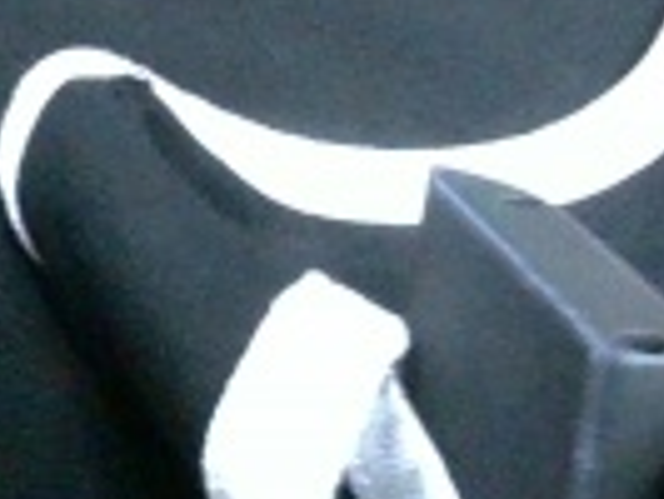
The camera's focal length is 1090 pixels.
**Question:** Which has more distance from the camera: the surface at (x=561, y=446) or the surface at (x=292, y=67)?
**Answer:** the surface at (x=292, y=67)

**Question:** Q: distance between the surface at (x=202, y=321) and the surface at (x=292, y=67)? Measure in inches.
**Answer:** about 2.5 inches

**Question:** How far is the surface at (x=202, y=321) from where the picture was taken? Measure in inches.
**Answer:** about 3.6 inches

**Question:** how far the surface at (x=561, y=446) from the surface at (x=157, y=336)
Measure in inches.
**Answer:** about 1.3 inches

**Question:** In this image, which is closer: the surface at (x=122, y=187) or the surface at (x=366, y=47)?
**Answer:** the surface at (x=122, y=187)

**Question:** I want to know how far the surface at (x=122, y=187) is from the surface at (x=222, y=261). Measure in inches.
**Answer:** about 0.5 inches

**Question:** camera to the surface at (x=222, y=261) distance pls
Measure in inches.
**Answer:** about 3.7 inches

